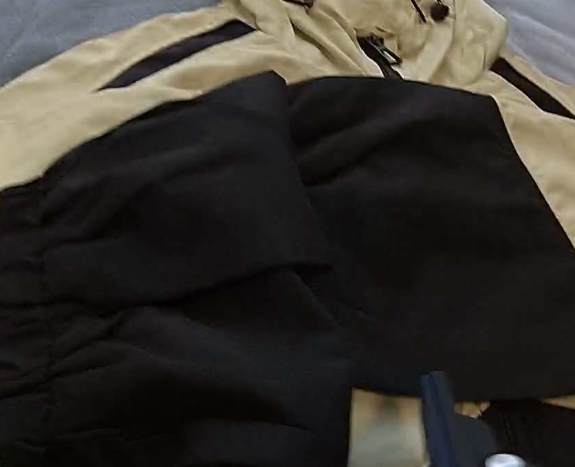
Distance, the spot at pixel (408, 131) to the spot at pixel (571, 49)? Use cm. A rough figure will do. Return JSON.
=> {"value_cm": 35}
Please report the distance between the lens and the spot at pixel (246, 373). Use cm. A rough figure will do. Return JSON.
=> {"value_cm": 10}
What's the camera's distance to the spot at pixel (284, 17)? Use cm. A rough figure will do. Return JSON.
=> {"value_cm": 26}
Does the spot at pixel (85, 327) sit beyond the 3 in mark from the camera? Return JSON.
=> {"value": true}
